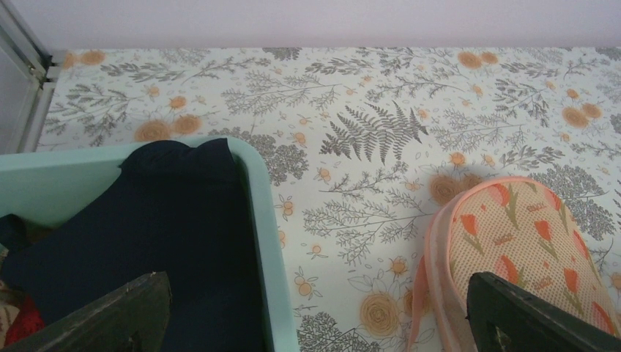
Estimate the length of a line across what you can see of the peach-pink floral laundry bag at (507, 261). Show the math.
Actual size ≈ 17.2 cm
Endpoints: (416, 271), (588, 254)
Size in pixels = sqrt((588 - 416)^2 + (271 - 254)^2) = 173 px
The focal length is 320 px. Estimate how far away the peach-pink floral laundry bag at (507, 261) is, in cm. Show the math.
Distance = focal length * actual size / size in pixels = 320 * 17.2 / 173 = 31.8 cm
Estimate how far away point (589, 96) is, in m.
0.513
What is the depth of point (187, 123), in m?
0.393
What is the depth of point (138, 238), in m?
0.197
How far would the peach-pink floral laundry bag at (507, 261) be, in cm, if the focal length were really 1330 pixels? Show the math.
Distance = focal length * actual size / size in pixels = 1330 * 17.2 / 173 = 132.2 cm
